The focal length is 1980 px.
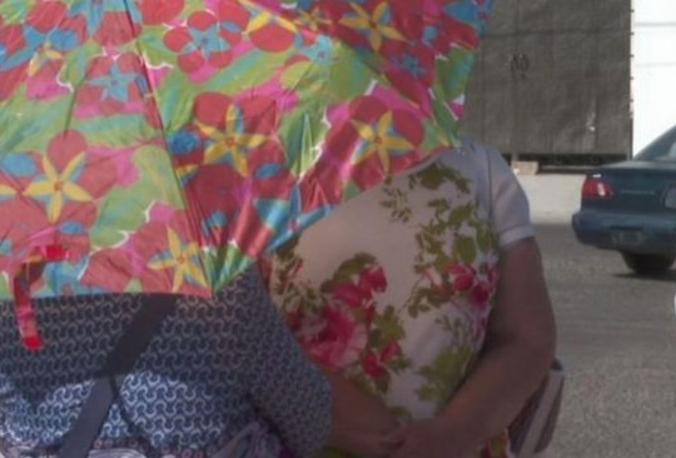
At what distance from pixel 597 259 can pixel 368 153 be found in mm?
14786

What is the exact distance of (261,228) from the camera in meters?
2.71

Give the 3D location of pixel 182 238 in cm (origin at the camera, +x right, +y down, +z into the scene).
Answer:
(-21, 1, 264)

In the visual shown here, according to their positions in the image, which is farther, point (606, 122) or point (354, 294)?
point (606, 122)

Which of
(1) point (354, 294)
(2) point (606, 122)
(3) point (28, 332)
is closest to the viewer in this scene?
(3) point (28, 332)

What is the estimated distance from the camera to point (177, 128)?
270 centimetres

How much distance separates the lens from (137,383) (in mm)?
2732

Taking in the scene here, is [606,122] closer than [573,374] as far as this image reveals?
No

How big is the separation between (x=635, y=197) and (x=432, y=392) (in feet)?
40.6

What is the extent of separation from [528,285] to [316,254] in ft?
1.28

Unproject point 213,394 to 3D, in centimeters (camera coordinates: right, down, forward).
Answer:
(-17, 23, 273)

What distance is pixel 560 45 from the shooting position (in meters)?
26.9

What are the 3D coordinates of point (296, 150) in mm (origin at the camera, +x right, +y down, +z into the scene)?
(-58, -109, 2754)

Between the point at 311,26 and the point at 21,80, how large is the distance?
1.37ft

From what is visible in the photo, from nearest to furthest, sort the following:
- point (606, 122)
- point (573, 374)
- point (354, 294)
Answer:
point (354, 294) → point (573, 374) → point (606, 122)

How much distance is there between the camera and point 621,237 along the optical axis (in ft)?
50.5

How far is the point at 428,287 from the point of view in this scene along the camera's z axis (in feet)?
10.5

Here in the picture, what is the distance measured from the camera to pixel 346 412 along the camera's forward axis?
3094 millimetres

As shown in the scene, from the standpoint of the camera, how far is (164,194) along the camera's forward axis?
2657 mm

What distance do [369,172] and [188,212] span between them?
0.29m

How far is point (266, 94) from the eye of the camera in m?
2.76

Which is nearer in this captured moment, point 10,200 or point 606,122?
point 10,200

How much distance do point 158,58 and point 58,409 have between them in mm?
513
